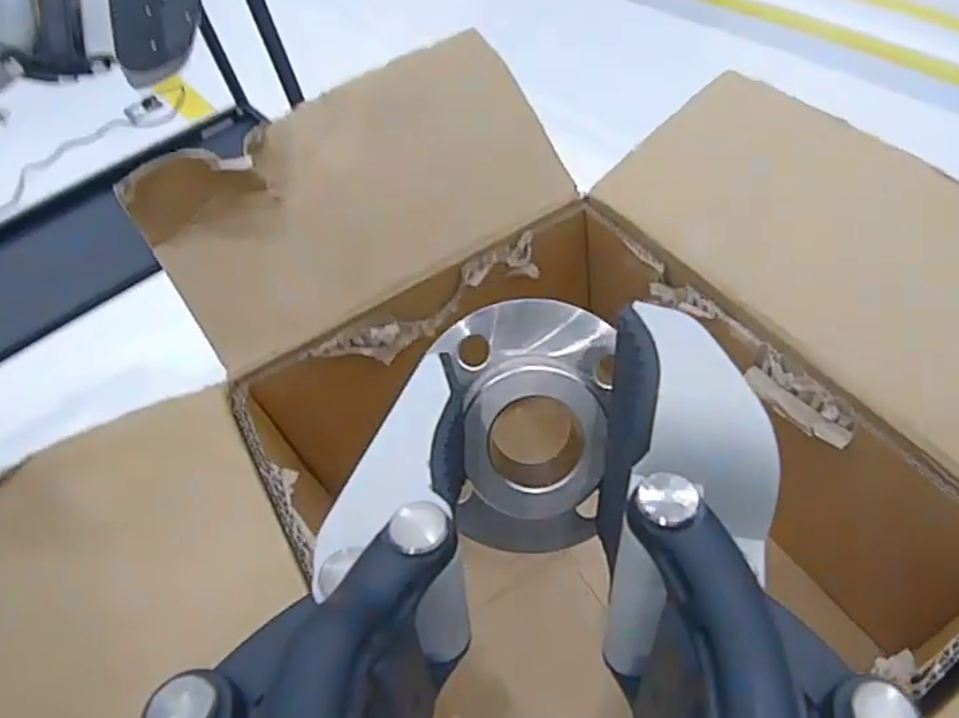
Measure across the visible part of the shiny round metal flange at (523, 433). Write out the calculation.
Actual size ≈ 5.0 cm
Endpoints: (523, 300), (523, 551)
Size in pixels = 551 − 300 = 251 px
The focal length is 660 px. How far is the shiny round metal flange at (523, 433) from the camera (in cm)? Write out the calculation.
Distance from the camera = focal length × actual size ÷ size in pixels = 660 × 5.0 ÷ 251 = 13.1 cm
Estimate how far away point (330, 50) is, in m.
2.183
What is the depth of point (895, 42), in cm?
190.8
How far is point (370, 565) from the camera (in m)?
0.083
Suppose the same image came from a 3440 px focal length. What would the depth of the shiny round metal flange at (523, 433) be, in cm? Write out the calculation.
Distance from the camera = focal length × actual size ÷ size in pixels = 3440 × 5.0 ÷ 251 = 68.5 cm
